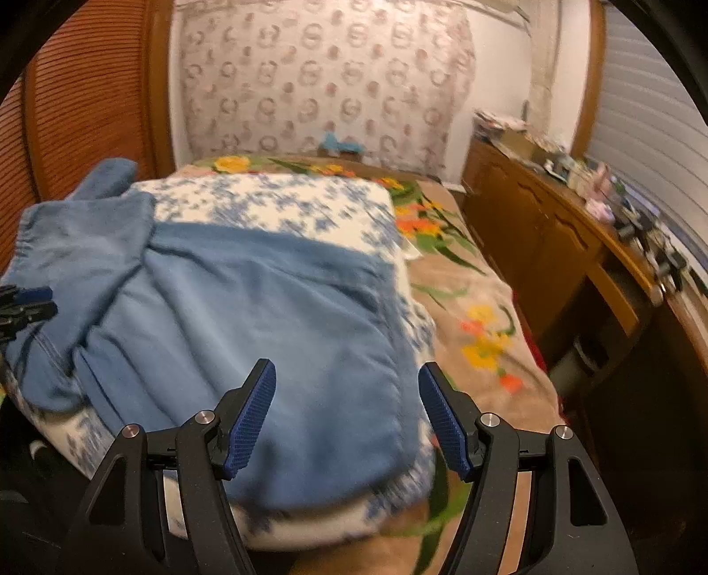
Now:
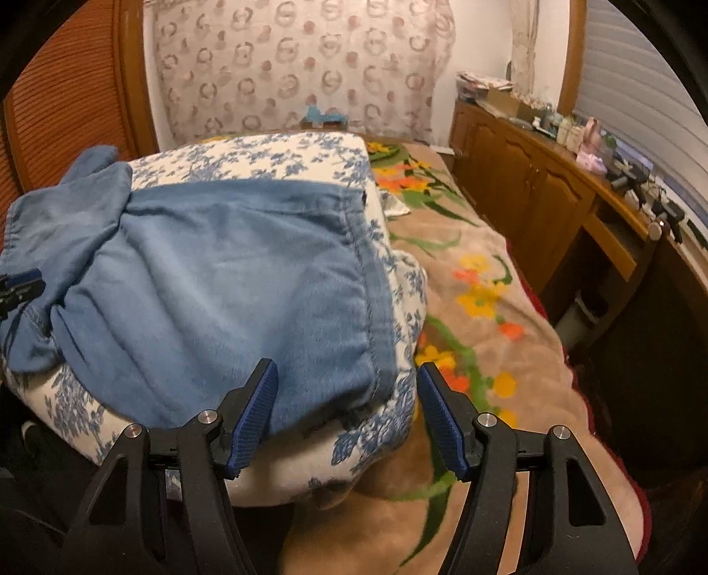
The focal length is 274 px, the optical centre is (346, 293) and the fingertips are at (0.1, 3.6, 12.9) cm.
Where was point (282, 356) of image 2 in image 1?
[325, 438]
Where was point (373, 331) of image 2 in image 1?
[403, 417]
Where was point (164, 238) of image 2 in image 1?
[195, 290]
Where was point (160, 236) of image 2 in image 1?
[190, 288]
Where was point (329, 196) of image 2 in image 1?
[363, 269]
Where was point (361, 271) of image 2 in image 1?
[394, 357]
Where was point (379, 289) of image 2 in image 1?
[411, 378]
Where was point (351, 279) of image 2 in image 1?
[385, 366]
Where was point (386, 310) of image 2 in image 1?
[415, 397]
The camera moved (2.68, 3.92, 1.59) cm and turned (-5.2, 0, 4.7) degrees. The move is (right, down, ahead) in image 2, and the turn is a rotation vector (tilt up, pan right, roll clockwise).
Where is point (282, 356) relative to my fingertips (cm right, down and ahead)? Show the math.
Match in image 1: (325, 438)
Lens distortion: large, but it mostly cancels out here
With the camera's turn undone = (325, 438) rotated by (5.2, 0, -4.7) degrees = (336, 409)
Parallax in x = 336 - 282 = 54 px
Pixels from centre = 336 - 346 = -10 px
Depth = (focal length * move right - pixels from centre * move ahead) / parallax = (274 * 2.68 - (-10) * 1.59) / 54 = (734.32 - (-15.9)) / 54 = 750.22 / 54 = 13.9 cm
Right of the camera ~ -3.4 cm
Down from the camera ~ 3.4 cm
Offset = (right, down, depth) - fingertips = (-3.4, 3.4, 13.9) - (0.1, 3.6, 12.9) = (-3.5, -0.2, 1.0) cm
Is that point where the fingertips would close? maybe
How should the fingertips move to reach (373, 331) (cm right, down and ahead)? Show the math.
Match in image 1: (403, 417)
Lens distortion: too large to triangulate
Estimated depth ~ 14.4 cm
Right of the camera = (x - centre x) * depth / focal length = (373 - 346) * 14.4 / 274 = 1.4 cm
Down from the camera = (y - centre y) * depth / focal length = (331 - 293) * 14.4 / 274 = 2.0 cm
Offset = (right, down, depth) - fingertips = (1.4, 2.0, 14.4) - (0.1, 3.6, 12.9) = (1.3, -1.6, 1.5) cm
Is that point where the fingertips would close? no
